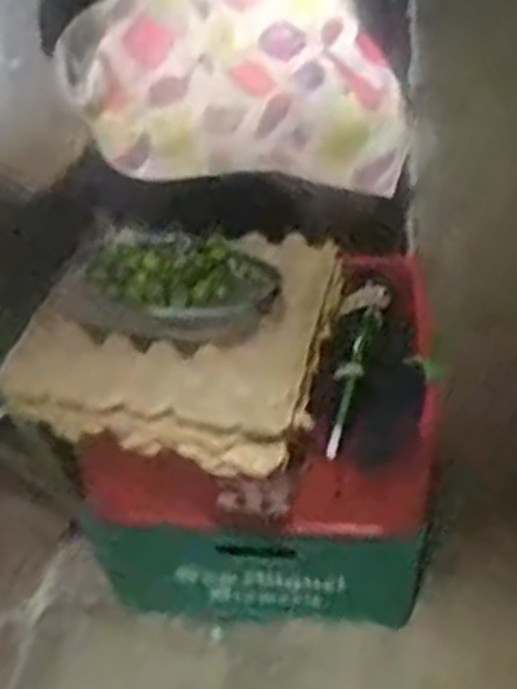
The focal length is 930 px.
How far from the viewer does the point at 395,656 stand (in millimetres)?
1347

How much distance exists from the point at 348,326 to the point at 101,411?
0.297 meters

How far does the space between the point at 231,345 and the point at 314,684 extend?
1.710ft

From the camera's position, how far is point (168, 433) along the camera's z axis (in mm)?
1063

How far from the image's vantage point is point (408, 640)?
53.39 inches

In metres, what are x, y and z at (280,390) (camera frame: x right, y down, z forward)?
(0.028, 0.052, 1.101)

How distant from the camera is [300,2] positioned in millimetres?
1040

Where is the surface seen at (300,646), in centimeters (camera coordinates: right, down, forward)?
(6.2, 42.4, 133.6)

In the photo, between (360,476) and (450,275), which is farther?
(450,275)

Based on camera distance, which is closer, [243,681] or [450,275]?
[243,681]

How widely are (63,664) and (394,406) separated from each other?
651 millimetres

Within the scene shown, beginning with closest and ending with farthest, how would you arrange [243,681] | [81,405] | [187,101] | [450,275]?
[187,101] → [81,405] → [243,681] → [450,275]

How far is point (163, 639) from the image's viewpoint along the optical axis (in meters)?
1.361

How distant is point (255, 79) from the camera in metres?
0.992

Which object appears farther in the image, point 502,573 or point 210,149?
point 502,573

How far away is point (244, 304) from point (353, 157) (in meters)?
0.218

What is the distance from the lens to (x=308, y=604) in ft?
4.314

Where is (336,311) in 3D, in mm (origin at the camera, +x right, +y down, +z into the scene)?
(94, -40, 1105)

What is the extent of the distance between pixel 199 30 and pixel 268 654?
841mm

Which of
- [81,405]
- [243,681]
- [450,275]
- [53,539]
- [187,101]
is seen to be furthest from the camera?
[53,539]

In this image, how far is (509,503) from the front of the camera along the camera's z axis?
56.09 inches

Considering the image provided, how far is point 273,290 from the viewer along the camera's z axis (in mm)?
1104

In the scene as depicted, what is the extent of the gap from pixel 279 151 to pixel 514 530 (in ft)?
2.468
